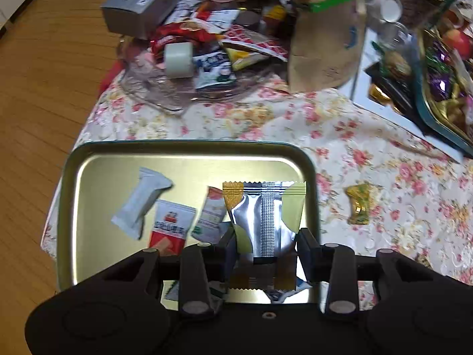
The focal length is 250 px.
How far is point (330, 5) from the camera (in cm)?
22.4
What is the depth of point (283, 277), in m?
0.136
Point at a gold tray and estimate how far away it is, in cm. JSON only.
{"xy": [99, 158], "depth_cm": 25.6}
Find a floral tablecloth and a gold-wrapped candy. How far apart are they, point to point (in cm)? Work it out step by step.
Floral tablecloth: at (417, 225), depth ≈ 30.1 cm
Gold-wrapped candy: at (360, 202), depth ≈ 29.1 cm
Gap in the image plane ≈ 10.3 cm
Depth gap = 30.1 - 29.1 = 1.0 cm
Straight-line distance = sqrt(gap in the image plane^2 + depth gap^2) = sqrt(10.3^2 + 1.0^2) = 10.3 cm
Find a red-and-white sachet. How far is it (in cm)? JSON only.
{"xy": [169, 228], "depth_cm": 24.4}
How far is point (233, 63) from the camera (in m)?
0.273
